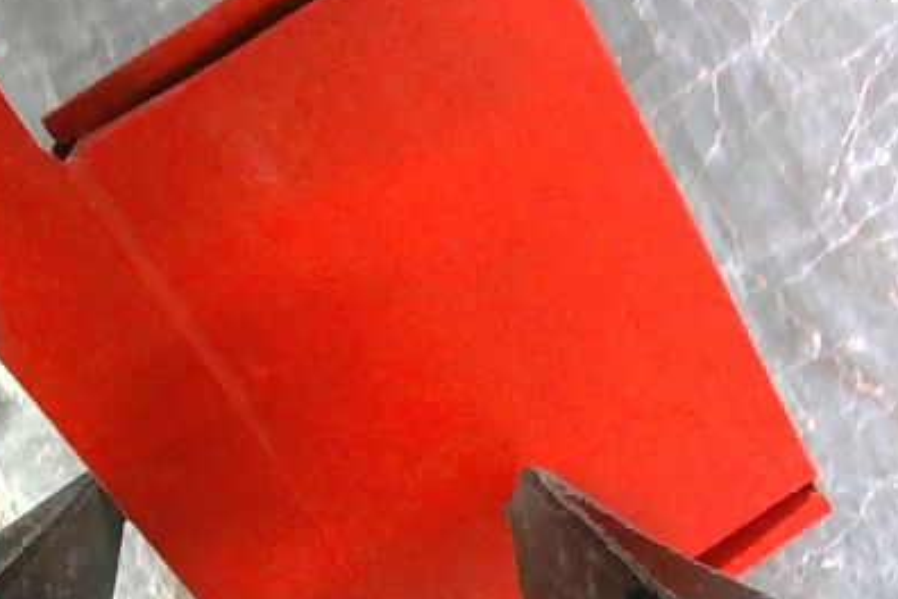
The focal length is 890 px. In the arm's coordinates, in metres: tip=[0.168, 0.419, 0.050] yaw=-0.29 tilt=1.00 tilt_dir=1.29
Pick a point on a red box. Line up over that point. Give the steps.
Red box: at (359, 257)
Where the gripper would land: (313, 493)
Offset right in the picture ≈ 0.008 m
Offset up in the picture ≈ 0.036 m
Picture right, in the arm's axes = (cos(yaw), sin(yaw)) = (cos(-0.29), sin(-0.29)) = (0.958, -0.286)
Picture up, in the arm's axes = (-sin(yaw), cos(yaw)) = (0.286, 0.958)
Move = offset right × picture right + offset up × picture up = 0.008 × (0.958, -0.286) + 0.036 × (0.286, 0.958) = (0.018, 0.032) m
New position = tip + move = (0.168, 0.419) + (0.018, 0.032) = (0.186, 0.451) m
Length of the move = √(0.018² + 0.032²) = 0.037 m
Already lined up (within 0.02 m)? 0.037 ≥ 0.02, so no
